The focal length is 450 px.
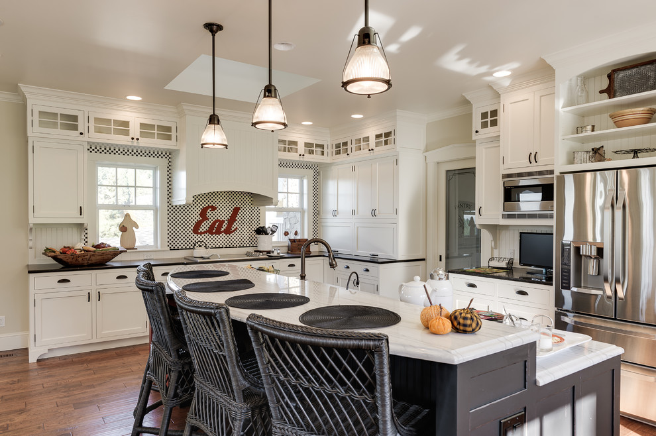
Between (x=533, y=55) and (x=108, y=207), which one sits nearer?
(x=533, y=55)

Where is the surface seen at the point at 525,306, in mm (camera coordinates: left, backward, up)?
(-1655, -3730, -740)

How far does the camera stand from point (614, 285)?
122 inches

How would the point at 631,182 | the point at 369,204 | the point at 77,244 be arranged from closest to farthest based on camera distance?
the point at 631,182 < the point at 77,244 < the point at 369,204

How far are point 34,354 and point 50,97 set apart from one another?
255cm

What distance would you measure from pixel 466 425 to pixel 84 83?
4.48 meters

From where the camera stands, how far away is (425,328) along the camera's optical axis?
159 cm

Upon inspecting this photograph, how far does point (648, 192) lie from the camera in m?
2.94

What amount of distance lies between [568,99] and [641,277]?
1.49 metres

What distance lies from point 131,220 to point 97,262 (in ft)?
2.64

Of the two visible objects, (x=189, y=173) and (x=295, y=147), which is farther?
(x=295, y=147)

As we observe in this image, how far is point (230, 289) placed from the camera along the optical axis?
2.52 meters

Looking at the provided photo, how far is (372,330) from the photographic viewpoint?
62.6 inches

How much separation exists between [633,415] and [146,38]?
431 cm

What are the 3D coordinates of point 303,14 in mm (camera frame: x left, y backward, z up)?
(154, -2846, 1297)

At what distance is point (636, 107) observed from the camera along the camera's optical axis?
3404 mm

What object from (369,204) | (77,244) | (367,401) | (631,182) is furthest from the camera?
(369,204)

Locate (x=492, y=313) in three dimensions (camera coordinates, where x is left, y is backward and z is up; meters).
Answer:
(-0.84, -2.29, -0.49)

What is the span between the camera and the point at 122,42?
3293mm

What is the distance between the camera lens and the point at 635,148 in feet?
11.3

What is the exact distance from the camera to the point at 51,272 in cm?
432

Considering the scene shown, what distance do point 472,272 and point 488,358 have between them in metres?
2.91

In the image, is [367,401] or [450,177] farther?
[450,177]
